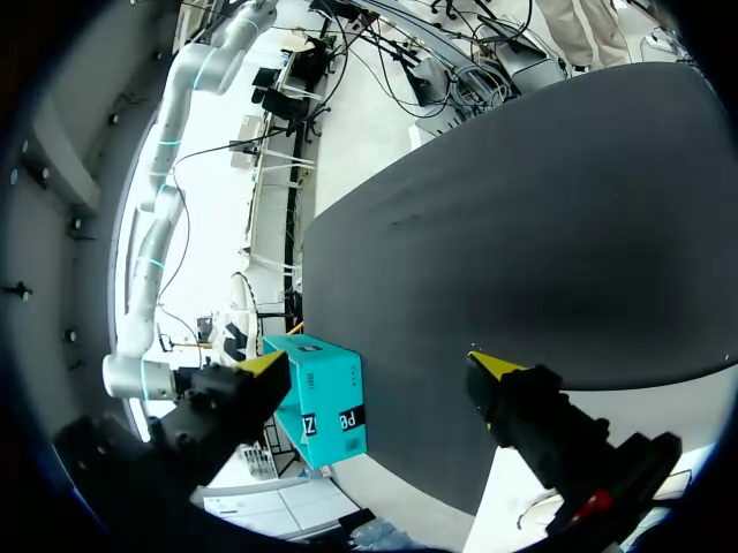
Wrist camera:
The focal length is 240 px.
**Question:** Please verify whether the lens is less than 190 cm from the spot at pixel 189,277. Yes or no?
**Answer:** no

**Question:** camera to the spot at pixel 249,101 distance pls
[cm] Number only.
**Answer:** 306.8

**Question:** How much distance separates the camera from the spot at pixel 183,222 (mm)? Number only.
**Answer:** 2460

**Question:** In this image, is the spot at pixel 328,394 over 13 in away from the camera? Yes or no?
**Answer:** yes

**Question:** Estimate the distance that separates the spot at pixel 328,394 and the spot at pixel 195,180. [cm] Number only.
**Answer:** 360.5

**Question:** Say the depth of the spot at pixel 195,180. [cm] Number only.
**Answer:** 259.6

